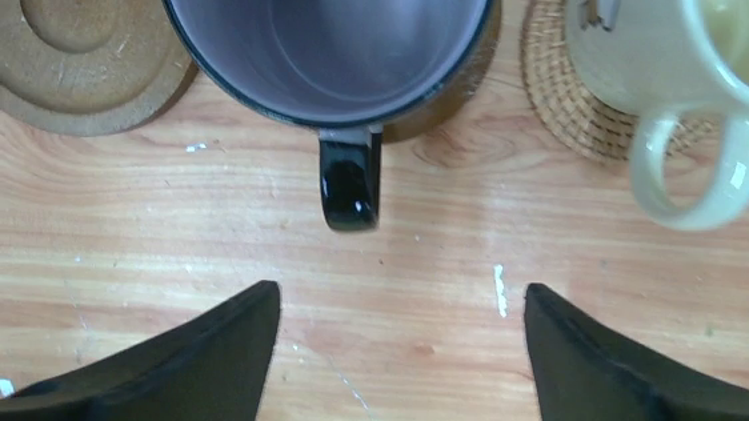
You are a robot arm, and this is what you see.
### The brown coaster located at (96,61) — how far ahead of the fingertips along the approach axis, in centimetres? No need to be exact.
11

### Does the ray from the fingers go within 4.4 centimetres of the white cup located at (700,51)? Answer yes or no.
no

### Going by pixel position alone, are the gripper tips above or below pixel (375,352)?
above

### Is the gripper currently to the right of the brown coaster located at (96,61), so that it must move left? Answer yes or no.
yes

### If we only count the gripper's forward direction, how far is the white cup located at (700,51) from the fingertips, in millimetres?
35

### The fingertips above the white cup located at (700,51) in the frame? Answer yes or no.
no

